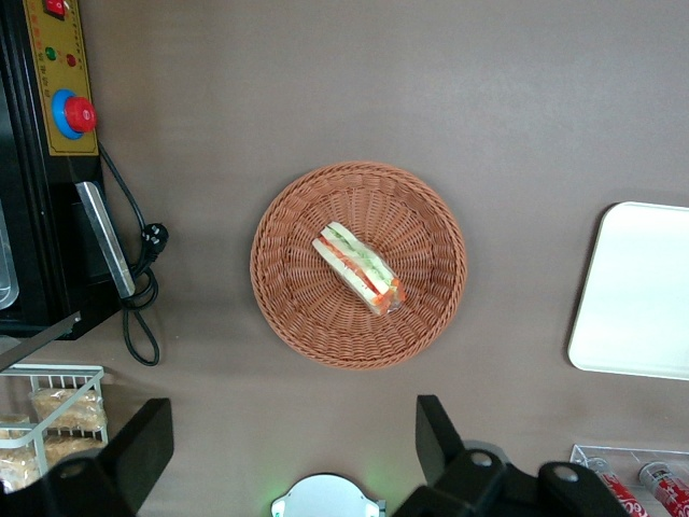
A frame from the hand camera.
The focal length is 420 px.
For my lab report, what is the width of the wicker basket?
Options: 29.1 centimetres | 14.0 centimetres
29.1 centimetres
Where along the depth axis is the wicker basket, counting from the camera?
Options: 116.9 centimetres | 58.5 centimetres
58.5 centimetres
